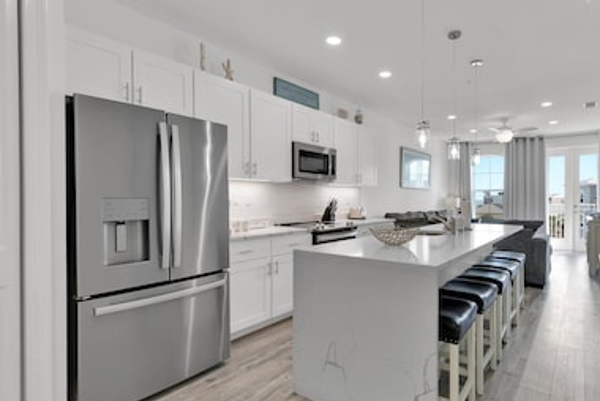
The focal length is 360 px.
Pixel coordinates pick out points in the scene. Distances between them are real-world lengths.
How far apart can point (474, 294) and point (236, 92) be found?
2.73 metres

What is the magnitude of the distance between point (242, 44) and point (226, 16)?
0.52 metres

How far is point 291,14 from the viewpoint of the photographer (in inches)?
117

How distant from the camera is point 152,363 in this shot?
233 centimetres

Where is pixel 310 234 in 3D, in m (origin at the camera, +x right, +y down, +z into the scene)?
(0.16, 0.37, 3.84)

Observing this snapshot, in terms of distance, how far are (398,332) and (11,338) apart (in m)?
1.88

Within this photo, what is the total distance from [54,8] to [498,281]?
3050 millimetres

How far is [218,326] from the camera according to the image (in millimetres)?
2681

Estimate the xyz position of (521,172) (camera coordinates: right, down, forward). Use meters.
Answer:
(5.11, -0.63, 7.55)

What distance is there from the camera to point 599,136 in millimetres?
6693

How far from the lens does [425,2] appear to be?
259cm

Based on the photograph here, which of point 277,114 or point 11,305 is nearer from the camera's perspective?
point 11,305

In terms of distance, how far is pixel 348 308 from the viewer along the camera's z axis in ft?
6.47

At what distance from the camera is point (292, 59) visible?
3890mm

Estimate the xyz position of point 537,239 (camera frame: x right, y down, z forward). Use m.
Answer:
(3.12, 0.51, 4.26)

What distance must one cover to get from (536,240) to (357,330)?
3.62m

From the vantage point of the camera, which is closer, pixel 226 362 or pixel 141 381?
pixel 141 381

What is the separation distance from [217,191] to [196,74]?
1148 mm

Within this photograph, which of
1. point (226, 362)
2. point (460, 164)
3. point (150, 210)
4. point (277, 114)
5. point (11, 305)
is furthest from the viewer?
point (460, 164)

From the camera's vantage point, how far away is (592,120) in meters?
5.84

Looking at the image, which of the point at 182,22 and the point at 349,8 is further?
the point at 182,22

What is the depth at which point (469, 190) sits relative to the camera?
8243 mm

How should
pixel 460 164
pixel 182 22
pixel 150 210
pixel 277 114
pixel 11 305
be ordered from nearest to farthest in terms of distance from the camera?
pixel 11 305 → pixel 150 210 → pixel 182 22 → pixel 277 114 → pixel 460 164
